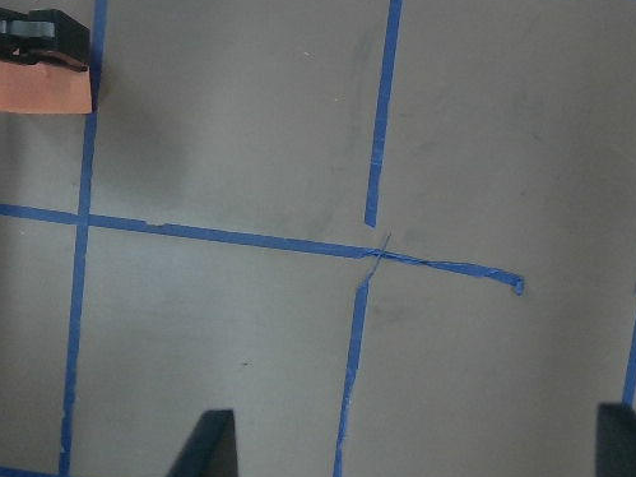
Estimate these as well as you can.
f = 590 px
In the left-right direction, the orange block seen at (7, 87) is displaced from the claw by 0.295 m left.
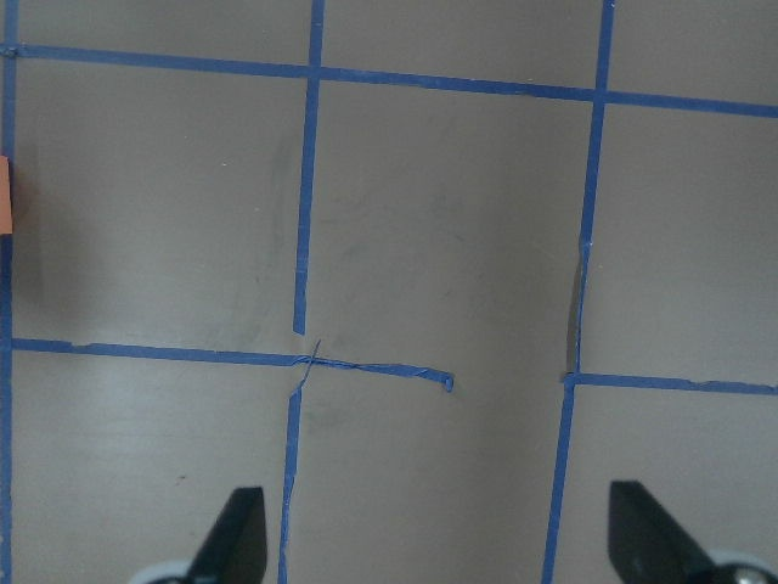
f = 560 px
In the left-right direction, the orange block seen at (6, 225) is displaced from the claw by 0.324 m left.
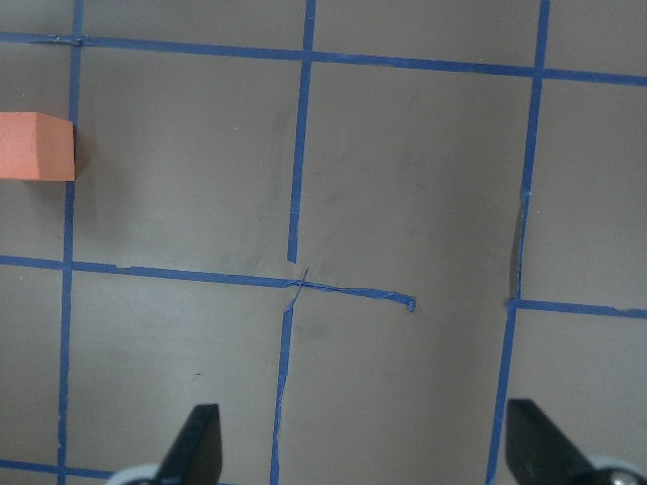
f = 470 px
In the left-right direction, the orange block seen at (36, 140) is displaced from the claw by 0.286 m left.
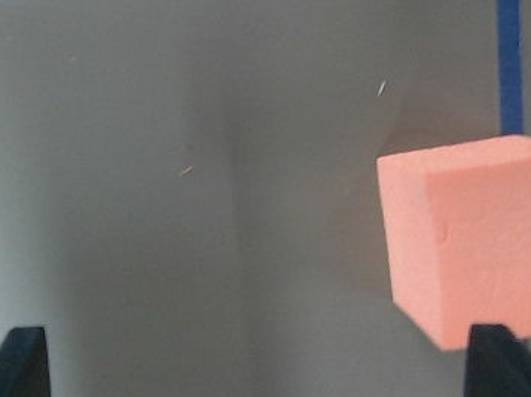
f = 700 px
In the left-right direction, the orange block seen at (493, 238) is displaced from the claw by 0.086 m right.
